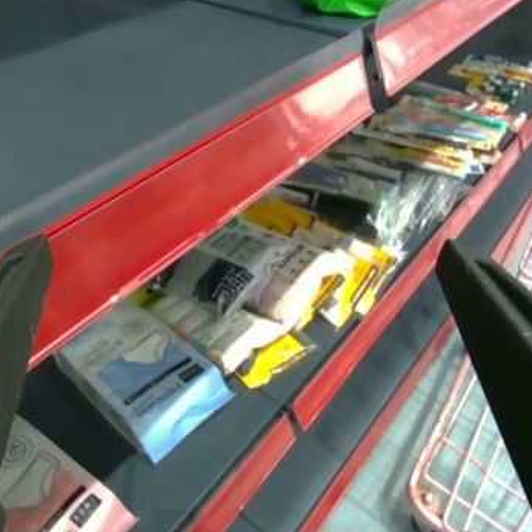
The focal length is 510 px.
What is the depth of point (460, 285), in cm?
12.0
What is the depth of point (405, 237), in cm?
74.3
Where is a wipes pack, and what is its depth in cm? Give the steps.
Pixel: (143, 375)
Endpoints: (103, 412), (182, 340)
Span in pixels = sqrt((182 - 103)^2 + (412 - 340)^2) = 107 px
Actual span ≈ 12.0 cm
Distance from the camera = focal length * actual span / span in pixels = 510 * 12.0 / 107 = 57.2 cm
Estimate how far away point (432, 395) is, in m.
1.093
